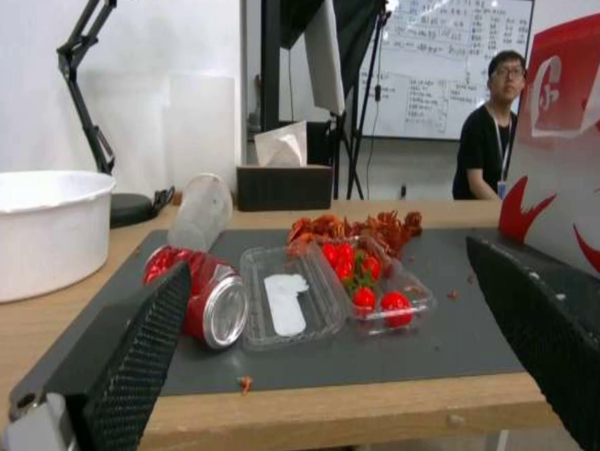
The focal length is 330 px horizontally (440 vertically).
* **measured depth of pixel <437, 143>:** 2995 millimeters
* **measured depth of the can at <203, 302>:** 307 millimeters
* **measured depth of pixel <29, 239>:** 383 millimeters
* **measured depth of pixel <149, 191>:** 861 millimeters
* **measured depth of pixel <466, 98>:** 2776 millimeters
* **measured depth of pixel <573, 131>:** 522 millimeters
